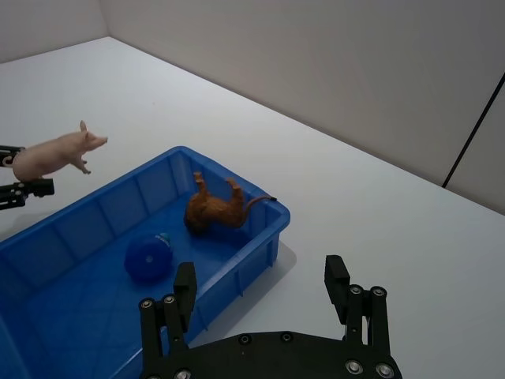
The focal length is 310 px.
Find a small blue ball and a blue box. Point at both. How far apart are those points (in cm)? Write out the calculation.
Small blue ball: pixel (150, 254), depth ≈ 31.0 cm
Blue box: pixel (71, 298), depth ≈ 31.0 cm
Difference in the image plane ≈ 9.1 cm
Depth difference = 31.0 - 31.0 = 0.0 cm
Distance = sqrt(difference in the image plane^2 + depth difference^2) = sqrt(9.1^2 + 0.0^2) = 9.1 cm
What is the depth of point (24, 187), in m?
0.33
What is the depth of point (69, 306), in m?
0.30
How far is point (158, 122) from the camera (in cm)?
55.3
